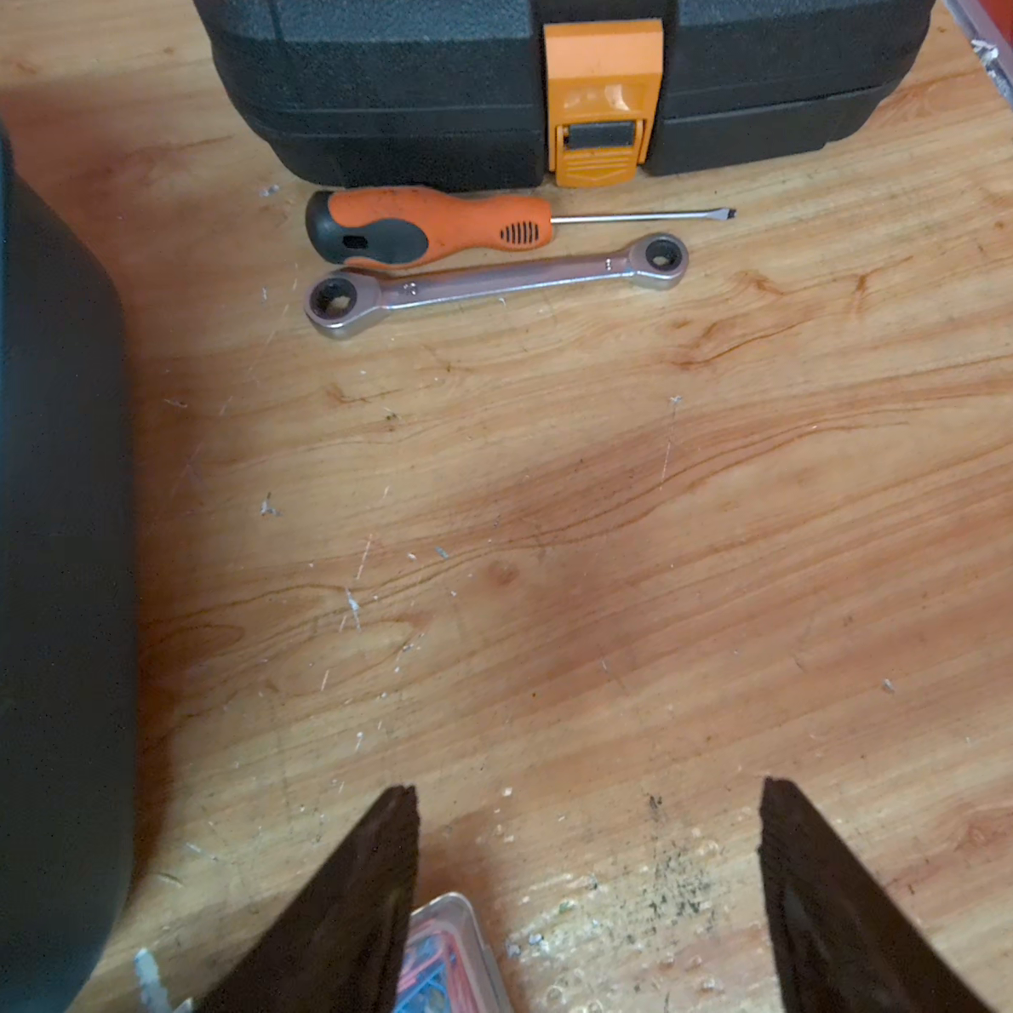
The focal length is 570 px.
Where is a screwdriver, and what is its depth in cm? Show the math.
Pixel: (428, 236)
Edges: (308, 232), (735, 214)
Size in pixels = √((735 - 308)² + (232 - 214)²) = 427 px
Physical size ≈ 15.8 cm
Distance = focal length × physical size / size in pixels = 570 × 15.8 / 427 = 21.1 cm
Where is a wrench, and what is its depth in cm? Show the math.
Pixel: (492, 283)
Edges: (306, 308), (686, 251)
Size in pixels = √((686 - 306)² + (308 - 251)²) = 384 px
Physical size ≈ 14.0 cm
Distance = focal length × physical size / size in pixels = 570 × 14.0 / 384 = 20.8 cm
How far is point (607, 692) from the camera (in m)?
0.177
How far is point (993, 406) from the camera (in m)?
0.211
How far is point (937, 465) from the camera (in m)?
0.204
